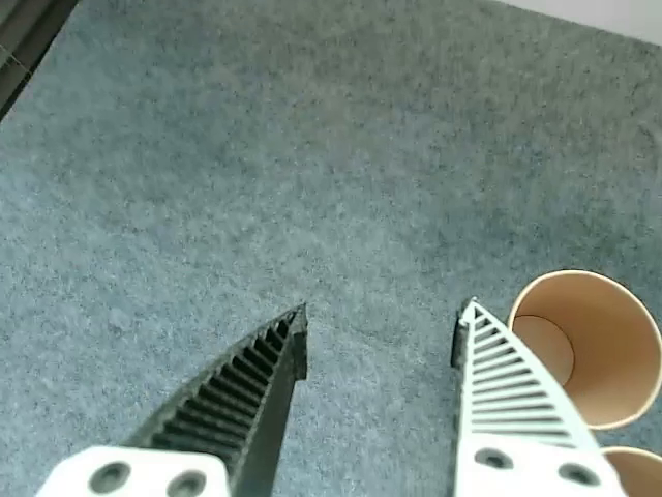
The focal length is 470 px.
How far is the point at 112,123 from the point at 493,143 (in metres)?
0.305

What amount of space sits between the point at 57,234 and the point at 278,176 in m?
0.179

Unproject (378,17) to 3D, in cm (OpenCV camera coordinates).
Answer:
(4.0, -19.0, 38.8)

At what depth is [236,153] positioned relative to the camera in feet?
1.211

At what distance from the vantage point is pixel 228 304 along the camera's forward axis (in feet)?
1.107

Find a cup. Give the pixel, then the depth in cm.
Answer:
[584,347], 29.2 cm

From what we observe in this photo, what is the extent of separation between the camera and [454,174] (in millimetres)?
346

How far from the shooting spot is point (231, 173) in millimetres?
365

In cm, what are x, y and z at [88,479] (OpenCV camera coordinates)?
(-3.7, 3.6, 7.2)

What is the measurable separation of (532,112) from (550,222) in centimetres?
8.7

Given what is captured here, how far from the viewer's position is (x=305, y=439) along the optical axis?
307mm

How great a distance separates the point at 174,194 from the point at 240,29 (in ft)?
0.507

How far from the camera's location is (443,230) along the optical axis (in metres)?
0.336

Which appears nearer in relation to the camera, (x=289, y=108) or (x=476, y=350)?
(x=476, y=350)

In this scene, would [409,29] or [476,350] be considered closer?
[476,350]

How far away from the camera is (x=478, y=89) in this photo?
362 millimetres

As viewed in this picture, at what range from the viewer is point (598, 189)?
1.088 feet

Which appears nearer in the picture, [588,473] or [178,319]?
[588,473]
